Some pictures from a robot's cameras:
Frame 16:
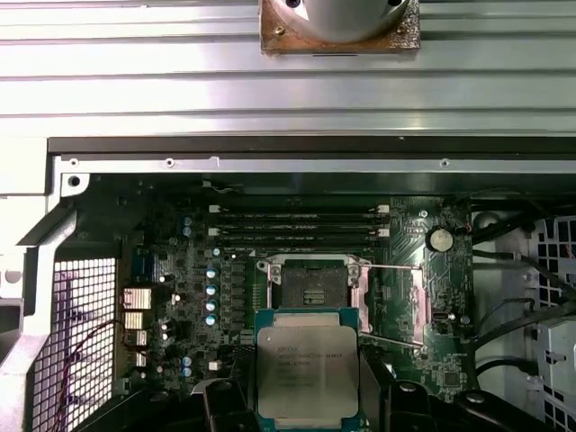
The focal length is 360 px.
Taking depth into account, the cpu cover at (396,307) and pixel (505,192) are 5.3 in apart.
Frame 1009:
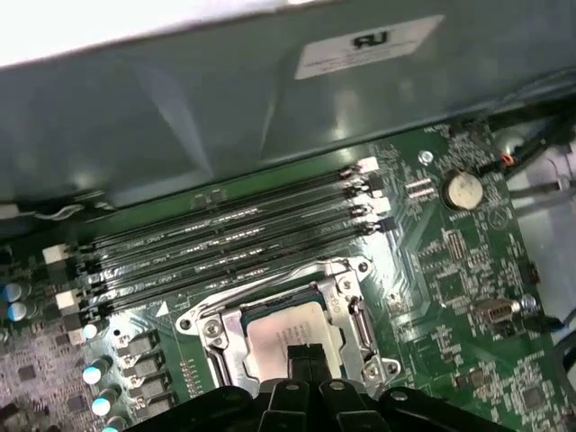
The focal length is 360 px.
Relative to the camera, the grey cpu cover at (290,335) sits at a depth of 6.8 in.
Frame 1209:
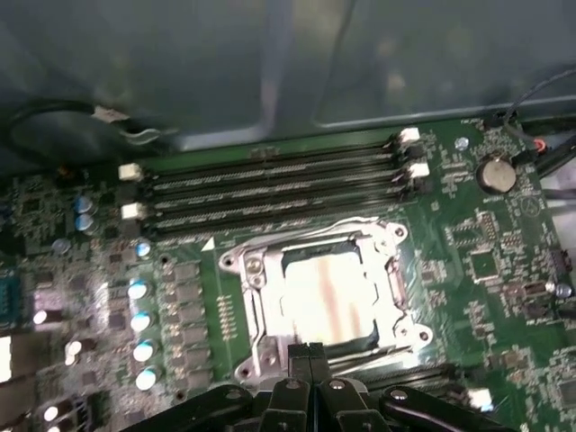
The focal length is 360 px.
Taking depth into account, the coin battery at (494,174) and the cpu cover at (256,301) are 6.0 in apart.
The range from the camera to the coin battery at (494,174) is 8.1 in.
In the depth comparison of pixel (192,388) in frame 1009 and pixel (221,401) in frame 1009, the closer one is pixel (221,401) in frame 1009.
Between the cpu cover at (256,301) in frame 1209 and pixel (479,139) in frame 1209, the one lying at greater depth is pixel (479,139) in frame 1209.
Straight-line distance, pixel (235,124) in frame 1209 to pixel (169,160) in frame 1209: 1.6 in.
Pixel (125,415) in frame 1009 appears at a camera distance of 6.7 in.
